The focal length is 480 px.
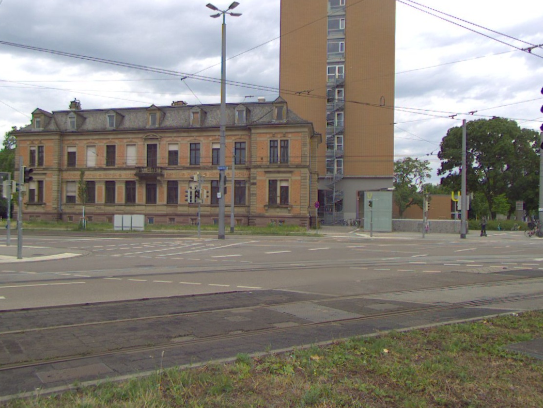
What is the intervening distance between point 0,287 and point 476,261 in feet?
49.0

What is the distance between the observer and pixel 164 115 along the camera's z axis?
182 feet

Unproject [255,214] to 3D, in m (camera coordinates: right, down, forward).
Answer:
(-1.84, 1.09, 51.72)

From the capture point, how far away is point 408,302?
865 centimetres

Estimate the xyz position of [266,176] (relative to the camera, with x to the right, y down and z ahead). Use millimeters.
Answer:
(-700, -2808, 51830)

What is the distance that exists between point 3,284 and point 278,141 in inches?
1733

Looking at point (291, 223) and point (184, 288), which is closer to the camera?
point (184, 288)

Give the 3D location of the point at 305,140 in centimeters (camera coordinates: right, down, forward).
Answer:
(379, -693, 5580)

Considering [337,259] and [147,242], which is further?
[147,242]

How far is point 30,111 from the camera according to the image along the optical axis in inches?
2170

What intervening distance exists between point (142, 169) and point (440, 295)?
155ft

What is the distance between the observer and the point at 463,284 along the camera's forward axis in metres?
11.2

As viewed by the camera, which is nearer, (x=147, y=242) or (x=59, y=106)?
(x=147, y=242)

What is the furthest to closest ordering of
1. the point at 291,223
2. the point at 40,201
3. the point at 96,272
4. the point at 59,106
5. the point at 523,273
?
the point at 59,106
the point at 40,201
the point at 291,223
the point at 523,273
the point at 96,272

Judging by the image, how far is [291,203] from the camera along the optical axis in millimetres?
51367

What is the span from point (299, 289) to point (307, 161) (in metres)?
49.0

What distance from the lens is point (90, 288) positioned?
8.80m

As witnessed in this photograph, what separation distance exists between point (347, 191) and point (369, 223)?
1016 inches

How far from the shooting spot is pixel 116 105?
5765 centimetres

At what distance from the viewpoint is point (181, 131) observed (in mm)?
53620

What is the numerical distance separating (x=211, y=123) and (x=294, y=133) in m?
9.24

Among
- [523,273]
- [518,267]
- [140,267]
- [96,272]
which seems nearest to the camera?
[96,272]

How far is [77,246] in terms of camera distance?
21.0 metres
